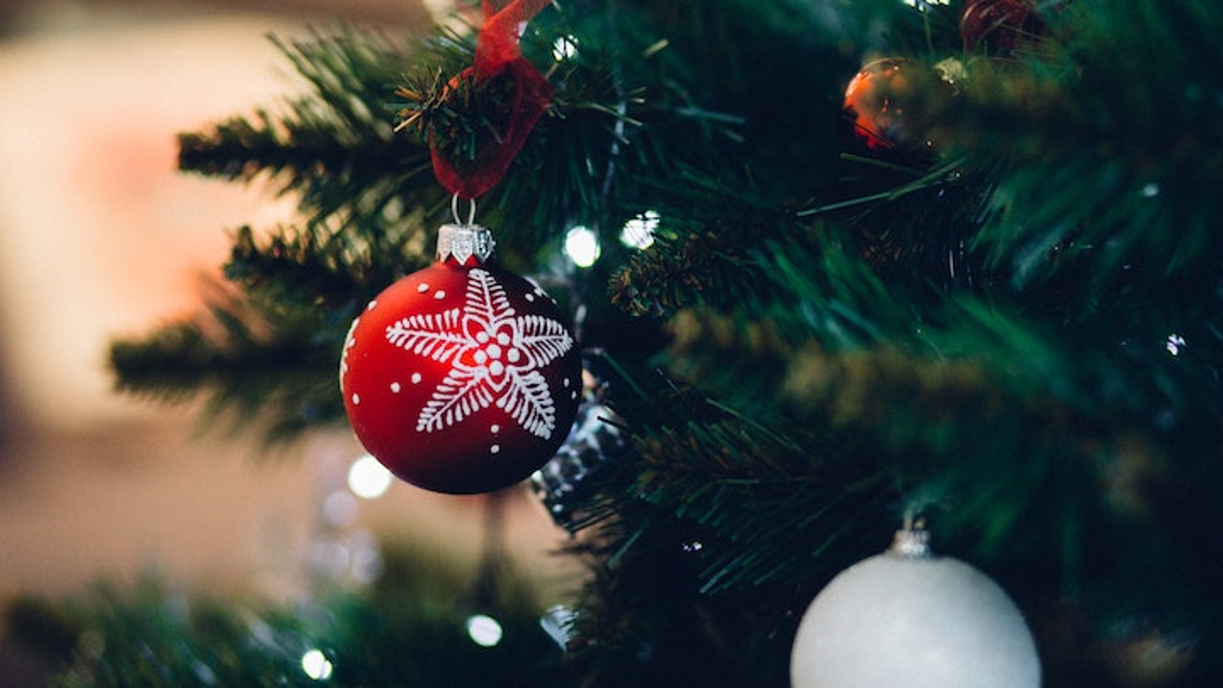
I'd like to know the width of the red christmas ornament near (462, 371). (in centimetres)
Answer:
7.1cm
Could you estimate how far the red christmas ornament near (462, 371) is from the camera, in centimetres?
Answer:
37.6cm
